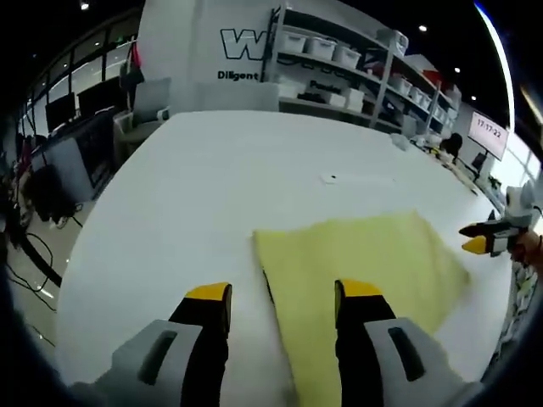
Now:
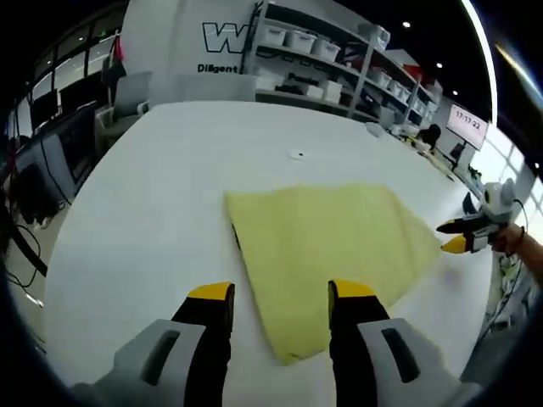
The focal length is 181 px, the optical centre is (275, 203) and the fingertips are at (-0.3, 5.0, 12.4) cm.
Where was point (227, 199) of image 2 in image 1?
[257, 240]
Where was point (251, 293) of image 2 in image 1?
[279, 334]
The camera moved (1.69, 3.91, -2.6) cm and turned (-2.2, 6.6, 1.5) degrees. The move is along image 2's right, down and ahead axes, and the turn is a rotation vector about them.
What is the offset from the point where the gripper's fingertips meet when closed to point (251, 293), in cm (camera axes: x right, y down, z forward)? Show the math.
Same point in image 1: (279, 334)
Lens distortion: too large to triangulate
Depth by eye ~ 15.8 cm
Right of the camera ~ -2.3 cm
Down from the camera ~ 8.7 cm
Offset = (right, down, depth) - fingertips = (-2.3, 8.7, 15.8) - (-0.3, 5.0, 12.4) = (-2.0, 3.7, 3.4) cm
Between the fingers? no
